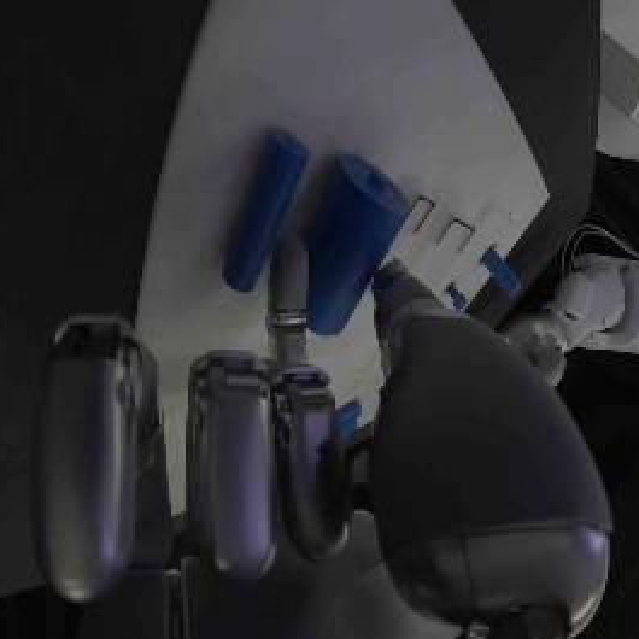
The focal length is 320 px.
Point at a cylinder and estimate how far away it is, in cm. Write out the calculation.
Position in the image: (360, 218)
Edges: (312, 232), (376, 264)
Span in the image = sqrt((376 - 312)^2 + (264 - 232)^2) = 72 px
True span: about 2.8 cm
Depth = focal length * true span / span in the image = 320 * 2.8 / 72 = 12.4 cm
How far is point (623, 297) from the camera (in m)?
0.377
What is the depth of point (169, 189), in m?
0.090
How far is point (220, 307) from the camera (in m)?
0.139
